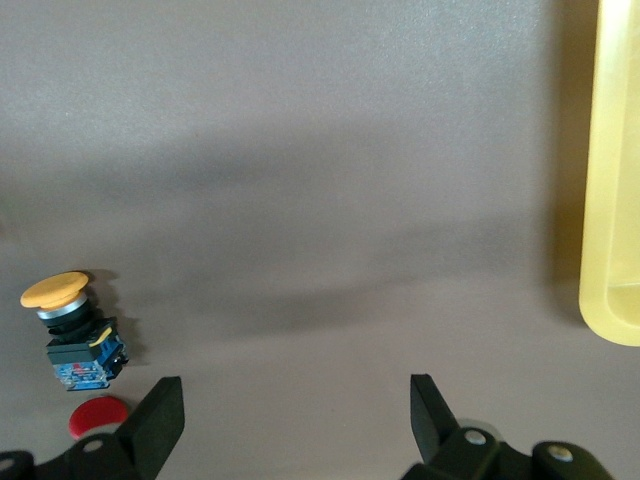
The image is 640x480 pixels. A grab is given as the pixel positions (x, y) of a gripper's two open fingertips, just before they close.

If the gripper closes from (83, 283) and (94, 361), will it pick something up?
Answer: No

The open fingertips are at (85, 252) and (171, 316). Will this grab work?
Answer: No

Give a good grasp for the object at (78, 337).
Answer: [[43, 328], [141, 339]]

